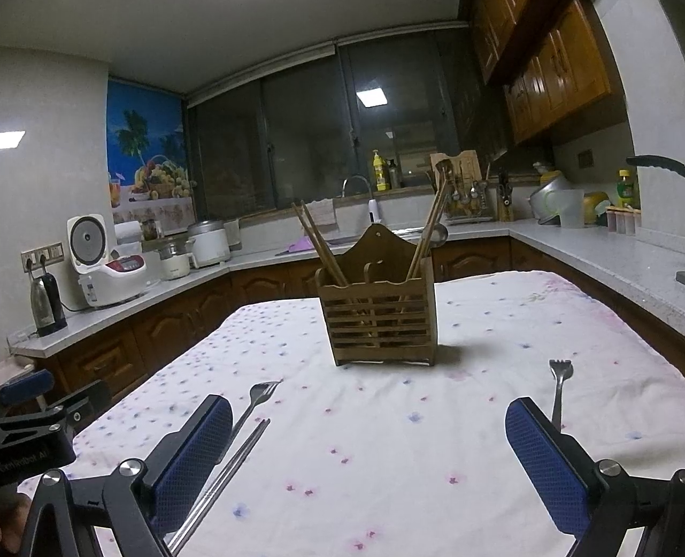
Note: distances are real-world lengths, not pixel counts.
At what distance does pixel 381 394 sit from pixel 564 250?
2.166 ft

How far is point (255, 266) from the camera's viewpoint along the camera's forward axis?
168.8 centimetres

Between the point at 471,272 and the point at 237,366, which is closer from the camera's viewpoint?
the point at 237,366

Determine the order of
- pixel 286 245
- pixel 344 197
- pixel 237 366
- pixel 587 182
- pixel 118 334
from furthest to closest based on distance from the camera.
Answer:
pixel 286 245
pixel 344 197
pixel 587 182
pixel 118 334
pixel 237 366

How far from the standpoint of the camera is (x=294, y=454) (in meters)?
0.282

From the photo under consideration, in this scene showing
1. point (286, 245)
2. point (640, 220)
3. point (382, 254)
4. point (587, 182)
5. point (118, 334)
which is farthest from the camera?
point (286, 245)

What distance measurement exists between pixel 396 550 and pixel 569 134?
188.5cm

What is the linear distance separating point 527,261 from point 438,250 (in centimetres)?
43.5

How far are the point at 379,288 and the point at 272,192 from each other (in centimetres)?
212.6

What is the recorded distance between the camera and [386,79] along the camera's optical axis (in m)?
1.984

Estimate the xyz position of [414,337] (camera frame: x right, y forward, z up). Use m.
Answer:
(0.093, 0.414, -0.076)

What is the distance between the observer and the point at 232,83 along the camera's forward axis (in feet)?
7.225

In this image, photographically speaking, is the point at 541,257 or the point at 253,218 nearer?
the point at 541,257

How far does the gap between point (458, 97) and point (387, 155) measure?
2.111ft

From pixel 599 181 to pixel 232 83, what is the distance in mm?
2588

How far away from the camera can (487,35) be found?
4.343 feet

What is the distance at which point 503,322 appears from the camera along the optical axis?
488 mm

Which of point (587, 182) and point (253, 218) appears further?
point (253, 218)

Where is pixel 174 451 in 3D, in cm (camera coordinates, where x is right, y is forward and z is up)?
(-4.7, 7.2, -4.5)

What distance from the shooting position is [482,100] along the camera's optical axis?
1823 mm

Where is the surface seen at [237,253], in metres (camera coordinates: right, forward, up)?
(-0.758, 2.303, 0.188)

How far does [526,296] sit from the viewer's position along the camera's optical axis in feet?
1.874

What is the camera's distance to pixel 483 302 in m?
0.601
